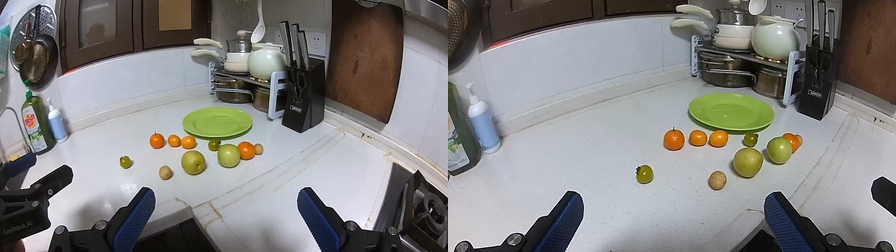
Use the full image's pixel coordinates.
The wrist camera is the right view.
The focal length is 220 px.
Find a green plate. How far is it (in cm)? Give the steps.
Pixel: (730, 111)
Edge pixels: (687, 106), (774, 118)
Span in the image = √((774 - 687)² + (118 - 106)²) = 88 px
Real span ≈ 21.9 cm
Distance from the camera = focal length · real span / span in the image = 220 · 21.9 / 88 = 54.8 cm
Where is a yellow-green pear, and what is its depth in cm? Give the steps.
Pixel: (748, 161)
Edge pixels: (740, 175), (754, 148)
Span in the image = √((754 - 740)² + (175 - 148)²) = 30 px
Real span ≈ 4.8 cm
Distance from the camera = focal length · real span / span in the image = 220 · 4.8 / 30 = 35.2 cm
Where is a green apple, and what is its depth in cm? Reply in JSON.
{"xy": [779, 150], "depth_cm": 35.2}
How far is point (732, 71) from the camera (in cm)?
67.5
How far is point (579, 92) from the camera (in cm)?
60.9
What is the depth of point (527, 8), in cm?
45.7
